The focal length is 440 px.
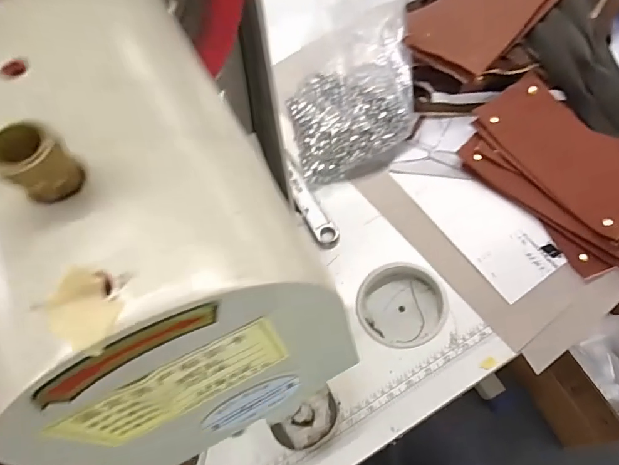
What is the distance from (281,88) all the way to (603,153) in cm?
42.6

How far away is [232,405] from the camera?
0.676 feet

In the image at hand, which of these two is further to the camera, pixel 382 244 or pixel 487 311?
pixel 382 244

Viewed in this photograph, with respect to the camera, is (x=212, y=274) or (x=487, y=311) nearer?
(x=212, y=274)

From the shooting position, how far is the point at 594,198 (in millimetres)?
512

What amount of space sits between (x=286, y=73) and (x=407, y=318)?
0.353m

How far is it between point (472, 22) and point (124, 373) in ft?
2.090

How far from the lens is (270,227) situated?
18.7 cm

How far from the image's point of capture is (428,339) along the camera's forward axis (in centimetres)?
47.6

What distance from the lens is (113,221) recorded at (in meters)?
0.142

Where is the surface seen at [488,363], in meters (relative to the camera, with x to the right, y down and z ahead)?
(0.199, 0.145, 0.445)

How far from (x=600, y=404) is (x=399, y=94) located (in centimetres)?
69.6

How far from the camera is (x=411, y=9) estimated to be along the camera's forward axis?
640mm

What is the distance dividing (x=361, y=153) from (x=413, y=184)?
77 millimetres

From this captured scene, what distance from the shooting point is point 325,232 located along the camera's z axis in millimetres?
556

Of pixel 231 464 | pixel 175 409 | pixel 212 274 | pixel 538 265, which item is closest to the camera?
pixel 212 274

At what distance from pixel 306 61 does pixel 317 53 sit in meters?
0.018

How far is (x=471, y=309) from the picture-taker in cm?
48.5

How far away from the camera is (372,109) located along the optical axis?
57.8 centimetres

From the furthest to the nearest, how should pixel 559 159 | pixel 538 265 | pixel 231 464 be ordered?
pixel 559 159
pixel 538 265
pixel 231 464

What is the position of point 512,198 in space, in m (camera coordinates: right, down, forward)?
(0.263, -0.045, 0.539)

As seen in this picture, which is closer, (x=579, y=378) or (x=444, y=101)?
(x=444, y=101)

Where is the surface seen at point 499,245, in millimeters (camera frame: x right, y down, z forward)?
(236, 16, 512)
